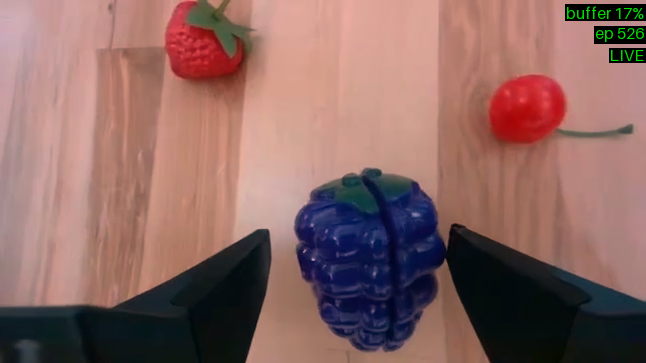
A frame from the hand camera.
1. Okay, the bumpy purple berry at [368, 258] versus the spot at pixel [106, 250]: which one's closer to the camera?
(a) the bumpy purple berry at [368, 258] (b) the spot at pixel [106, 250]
a
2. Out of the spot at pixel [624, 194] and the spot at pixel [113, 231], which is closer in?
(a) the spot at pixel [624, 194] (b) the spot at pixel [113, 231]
a
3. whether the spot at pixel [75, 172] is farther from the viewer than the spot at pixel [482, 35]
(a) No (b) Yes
b
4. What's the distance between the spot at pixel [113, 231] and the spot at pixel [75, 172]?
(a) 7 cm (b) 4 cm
b
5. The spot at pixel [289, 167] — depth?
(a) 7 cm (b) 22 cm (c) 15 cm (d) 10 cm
c
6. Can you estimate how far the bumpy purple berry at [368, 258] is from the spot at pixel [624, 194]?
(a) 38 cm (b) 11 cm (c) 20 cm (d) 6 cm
b
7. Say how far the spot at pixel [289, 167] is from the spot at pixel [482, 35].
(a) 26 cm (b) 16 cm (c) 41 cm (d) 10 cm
d
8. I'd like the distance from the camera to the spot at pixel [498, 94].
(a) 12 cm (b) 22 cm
a
